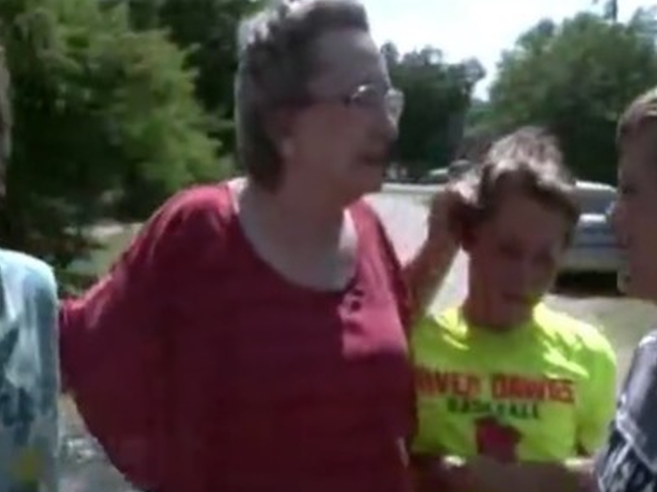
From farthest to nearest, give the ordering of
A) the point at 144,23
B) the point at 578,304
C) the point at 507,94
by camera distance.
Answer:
the point at 507,94 → the point at 144,23 → the point at 578,304

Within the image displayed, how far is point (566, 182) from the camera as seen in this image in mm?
2985

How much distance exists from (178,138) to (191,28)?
14156 mm

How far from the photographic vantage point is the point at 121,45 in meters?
17.2

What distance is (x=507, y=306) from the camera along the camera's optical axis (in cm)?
303

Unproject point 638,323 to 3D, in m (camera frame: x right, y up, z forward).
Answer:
(2.17, -0.54, 13.26)

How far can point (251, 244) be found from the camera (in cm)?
267

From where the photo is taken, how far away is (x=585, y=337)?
3.07m

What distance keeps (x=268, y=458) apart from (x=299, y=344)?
165 mm

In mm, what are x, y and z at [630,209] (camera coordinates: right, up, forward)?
(363, 44, 2285)

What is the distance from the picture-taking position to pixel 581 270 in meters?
11.5

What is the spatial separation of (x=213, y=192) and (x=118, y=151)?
44.9 ft

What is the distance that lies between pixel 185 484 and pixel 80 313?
0.93ft

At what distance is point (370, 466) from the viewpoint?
2.68 metres

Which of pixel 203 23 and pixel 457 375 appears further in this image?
pixel 203 23

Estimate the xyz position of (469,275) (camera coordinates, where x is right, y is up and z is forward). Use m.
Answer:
(0.23, -0.05, 3.10)

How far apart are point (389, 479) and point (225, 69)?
83.9 ft

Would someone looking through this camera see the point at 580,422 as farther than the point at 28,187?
No

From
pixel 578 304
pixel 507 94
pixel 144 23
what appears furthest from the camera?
pixel 507 94

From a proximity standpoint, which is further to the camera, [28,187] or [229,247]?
[28,187]

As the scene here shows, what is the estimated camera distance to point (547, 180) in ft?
9.71

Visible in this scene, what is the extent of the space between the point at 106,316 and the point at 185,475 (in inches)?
9.9

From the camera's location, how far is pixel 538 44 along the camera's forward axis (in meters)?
50.3
